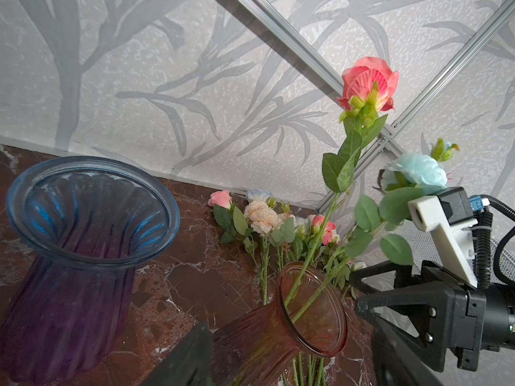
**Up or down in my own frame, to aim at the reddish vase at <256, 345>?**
down

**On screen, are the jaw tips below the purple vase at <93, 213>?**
yes

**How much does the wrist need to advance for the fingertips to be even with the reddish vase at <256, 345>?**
0.103 m

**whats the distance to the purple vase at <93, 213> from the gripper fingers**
0.209 m

